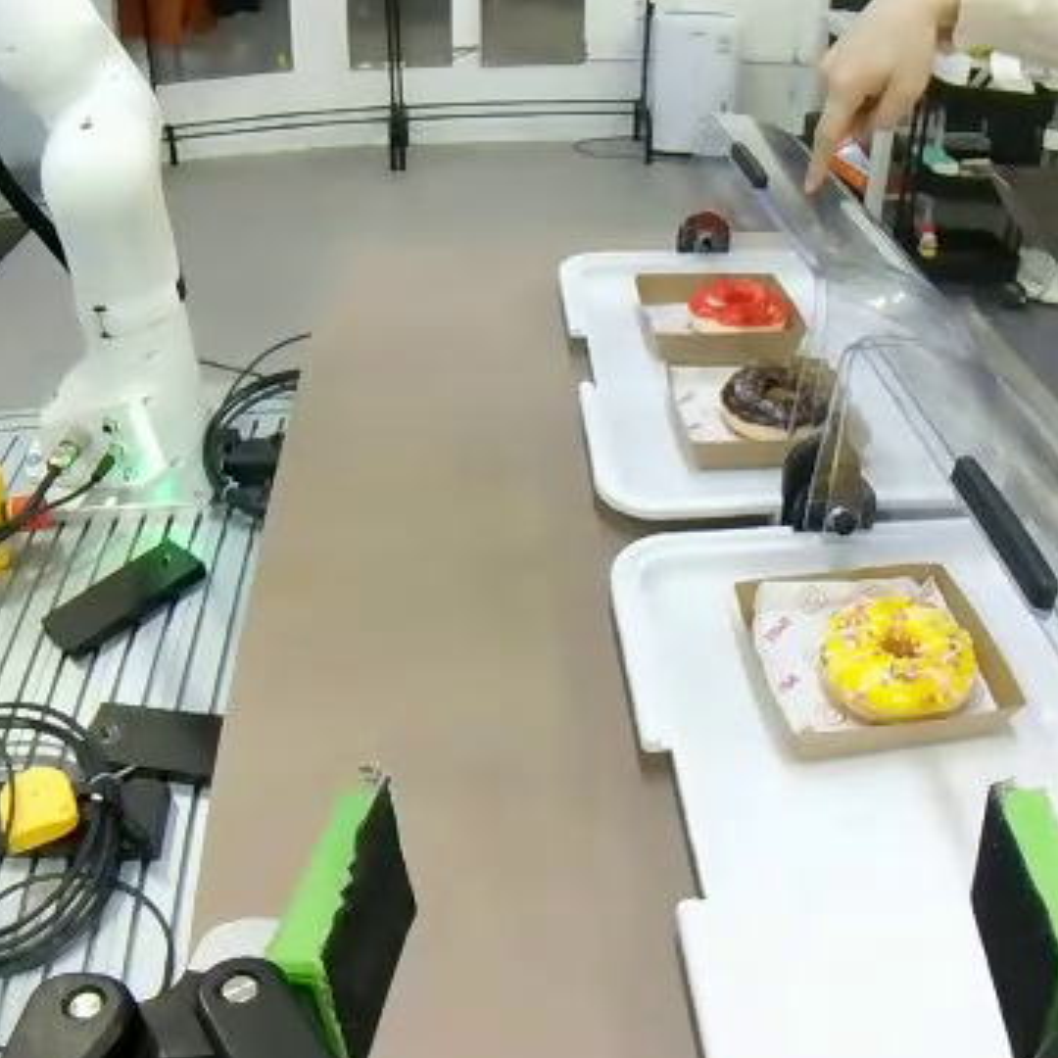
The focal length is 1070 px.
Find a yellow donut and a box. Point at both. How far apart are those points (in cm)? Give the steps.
Yellow donut: pixel (897, 653), depth ≈ 62.1 cm
Box: pixel (859, 739), depth ≈ 57.5 cm
Gap across the image ≈ 5.2 cm
Depth gap = 62.1 - 57.5 = 4.6 cm
Distance = √(gap across the image² + depth gap²) = √(5.2² + 4.6²) = 6.9 cm
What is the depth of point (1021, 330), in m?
3.080
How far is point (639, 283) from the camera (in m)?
1.026
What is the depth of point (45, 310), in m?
3.010
